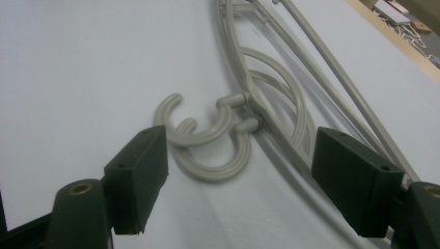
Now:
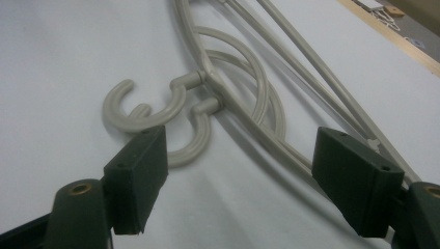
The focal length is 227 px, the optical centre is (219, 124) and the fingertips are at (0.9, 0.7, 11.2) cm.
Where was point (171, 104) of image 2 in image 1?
[218, 123]
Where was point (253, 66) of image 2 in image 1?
[293, 91]
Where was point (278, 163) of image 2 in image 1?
[309, 185]
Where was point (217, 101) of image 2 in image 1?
[257, 121]
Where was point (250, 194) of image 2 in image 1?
[282, 213]
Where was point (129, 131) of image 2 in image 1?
[177, 144]
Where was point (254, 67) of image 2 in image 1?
[294, 92]
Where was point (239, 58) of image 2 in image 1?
[278, 81]
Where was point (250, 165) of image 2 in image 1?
[284, 185]
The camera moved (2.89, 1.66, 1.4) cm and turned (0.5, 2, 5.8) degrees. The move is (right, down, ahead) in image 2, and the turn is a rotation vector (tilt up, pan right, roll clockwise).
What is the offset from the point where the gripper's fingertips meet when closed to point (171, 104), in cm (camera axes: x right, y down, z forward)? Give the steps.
In image 1: (218, 123)
Lens distortion: small
Without the rotation = (218, 123) rotated by (-0.5, -2, -5.8) degrees = (210, 125)
Disparity in x = 210 − 171 = 39 px
Pixels from centre = 210 − 219 = -9 px
Depth = (focal length × move right − pixels from centre × move ahead) / disparity = (227 × 2.89 − (-9) × 1.4) / 39 = (656.03 − (-12.6)) / 39 = 668.63 / 39 = 17.1 cm
Right of the camera = (x − centre x) × depth / focal length = (171 − 219) × 17.1 / 227 = -3.6 cm
Down from the camera = (y − centre y) × depth / focal length = (104 − 124) × 17.1 / 227 = -1.5 cm
From the fingertips = (right, down, depth) − fingertips = (-3.6, -1.5, 17.1) − (0.9, 0.7, 11.2) = (-4.5, -2.2, 5.9) cm
Between the fingers? no
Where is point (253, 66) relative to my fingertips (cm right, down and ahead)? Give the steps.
In image 1: (293, 91)
Lens distortion: small
Without the rotation = (293, 91) rotated by (-0.5, -2, -5.8) degrees = (281, 87)
Disparity in x = 281 − 253 = 28 px
Pixels from centre = 281 − 219 = 62 px
Depth = (focal length × move right − pixels from centre × move ahead) / disparity = (227 × 2.89 − 62 × 1.4) / 28 = (656.03 − 86.8) / 28 = 569.23 / 28 = 20.3 cm
Right of the camera = (x − centre x) × depth / focal length = (253 − 219) × 20.3 / 227 = 3.0 cm
Down from the camera = (y − centre y) × depth / focal length = (66 − 124) × 20.3 / 227 = -5.2 cm
From the fingertips = (right, down, depth) − fingertips = (3.0, -5.2, 20.3) − (0.9, 0.7, 11.2) = (2.1, -5.9, 9.1) cm
Between the fingers? no
